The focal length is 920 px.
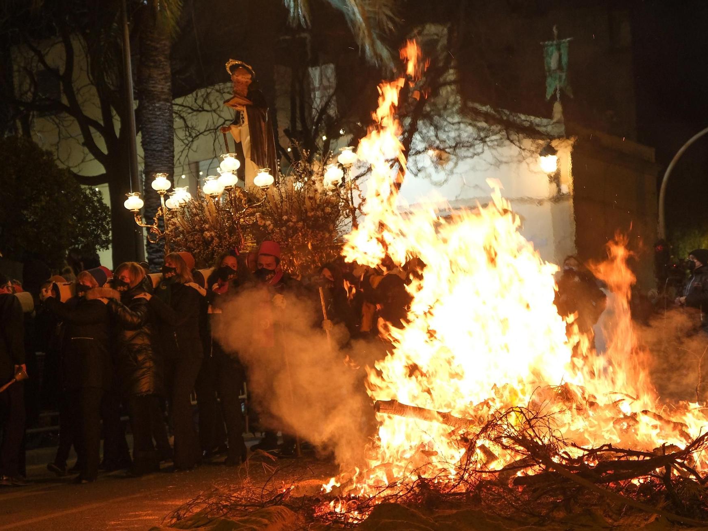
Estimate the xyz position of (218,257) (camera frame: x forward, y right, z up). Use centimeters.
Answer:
(1177, -173, 10)

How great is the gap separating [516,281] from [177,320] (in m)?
3.15

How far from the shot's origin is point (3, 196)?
16899mm

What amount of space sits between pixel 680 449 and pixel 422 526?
5.64 feet

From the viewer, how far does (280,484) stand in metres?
6.13

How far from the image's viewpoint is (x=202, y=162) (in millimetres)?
28222

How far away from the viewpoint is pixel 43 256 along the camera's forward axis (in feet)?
57.5

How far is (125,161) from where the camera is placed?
24.2 m

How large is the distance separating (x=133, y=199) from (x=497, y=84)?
1549 centimetres

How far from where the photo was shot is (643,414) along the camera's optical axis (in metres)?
6.18

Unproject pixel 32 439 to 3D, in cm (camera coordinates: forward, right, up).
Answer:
(1061, -370, -200)

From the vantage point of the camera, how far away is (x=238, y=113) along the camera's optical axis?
14.9 metres

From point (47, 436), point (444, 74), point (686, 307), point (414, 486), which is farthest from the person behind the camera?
point (444, 74)

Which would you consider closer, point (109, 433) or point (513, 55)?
point (109, 433)

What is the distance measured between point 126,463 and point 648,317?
28.8ft

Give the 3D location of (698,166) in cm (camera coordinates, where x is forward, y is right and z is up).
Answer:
(4024, 1491, 429)

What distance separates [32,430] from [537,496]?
646 centimetres

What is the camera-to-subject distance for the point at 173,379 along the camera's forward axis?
8891 mm

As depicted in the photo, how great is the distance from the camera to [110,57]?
19.3 metres

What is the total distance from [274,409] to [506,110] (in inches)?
749

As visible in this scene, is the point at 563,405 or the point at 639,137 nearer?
the point at 563,405

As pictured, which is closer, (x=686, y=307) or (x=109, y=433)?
(x=109, y=433)

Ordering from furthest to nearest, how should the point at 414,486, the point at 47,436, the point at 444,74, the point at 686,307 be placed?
the point at 444,74
the point at 686,307
the point at 47,436
the point at 414,486
